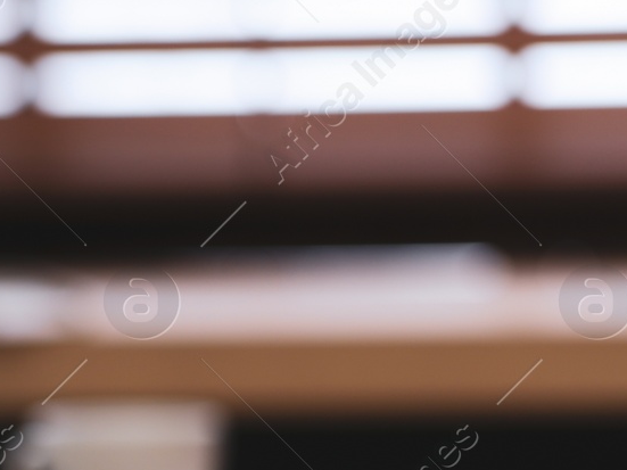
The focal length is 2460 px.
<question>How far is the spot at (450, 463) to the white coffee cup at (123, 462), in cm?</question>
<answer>37.8 centimeters</answer>
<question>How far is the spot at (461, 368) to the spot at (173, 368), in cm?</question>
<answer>16.8 centimeters</answer>
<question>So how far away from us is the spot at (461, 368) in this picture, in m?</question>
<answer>1.408 meters</answer>
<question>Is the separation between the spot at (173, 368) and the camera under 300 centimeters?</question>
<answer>Yes</answer>
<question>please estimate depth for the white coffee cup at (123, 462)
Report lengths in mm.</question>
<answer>1135 millimeters</answer>
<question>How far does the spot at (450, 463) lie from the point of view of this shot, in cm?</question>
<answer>147.6 centimeters</answer>
